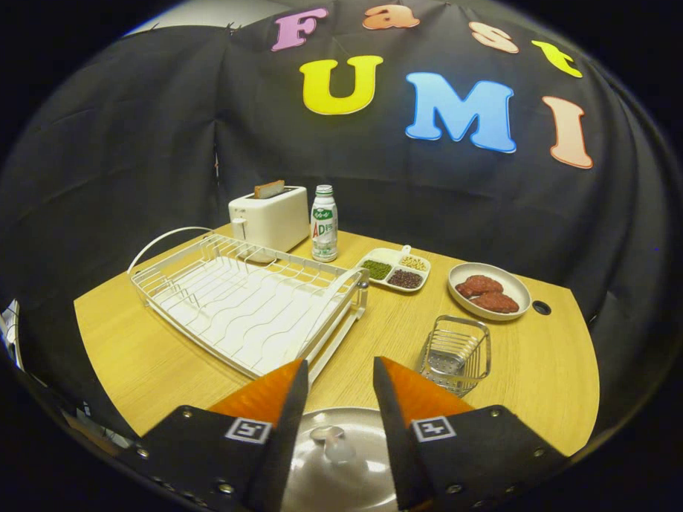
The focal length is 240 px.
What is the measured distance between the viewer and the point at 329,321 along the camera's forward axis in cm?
27.4

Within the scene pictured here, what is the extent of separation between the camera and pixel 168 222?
0.766m

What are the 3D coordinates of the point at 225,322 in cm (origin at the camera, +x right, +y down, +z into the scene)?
(-18.6, 11.9, 34.5)

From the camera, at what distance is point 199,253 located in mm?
570

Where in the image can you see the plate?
(338,472)

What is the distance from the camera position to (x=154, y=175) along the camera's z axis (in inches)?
25.36

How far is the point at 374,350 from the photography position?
0.320m

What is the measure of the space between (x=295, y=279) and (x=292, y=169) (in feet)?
1.694

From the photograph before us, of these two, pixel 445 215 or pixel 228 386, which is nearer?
pixel 228 386

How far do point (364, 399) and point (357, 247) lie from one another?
45.6 cm

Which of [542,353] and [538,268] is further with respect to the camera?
[538,268]

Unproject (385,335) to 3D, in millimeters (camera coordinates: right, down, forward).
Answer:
(67, 139, 349)

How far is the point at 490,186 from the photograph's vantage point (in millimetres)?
576

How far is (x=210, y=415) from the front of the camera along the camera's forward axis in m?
0.063

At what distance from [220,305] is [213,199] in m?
0.749

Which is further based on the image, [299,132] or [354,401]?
[299,132]

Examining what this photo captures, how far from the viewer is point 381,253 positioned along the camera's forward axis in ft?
1.915

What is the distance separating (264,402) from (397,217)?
27.92 inches

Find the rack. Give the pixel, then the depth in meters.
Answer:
(244,305), 0.390 meters
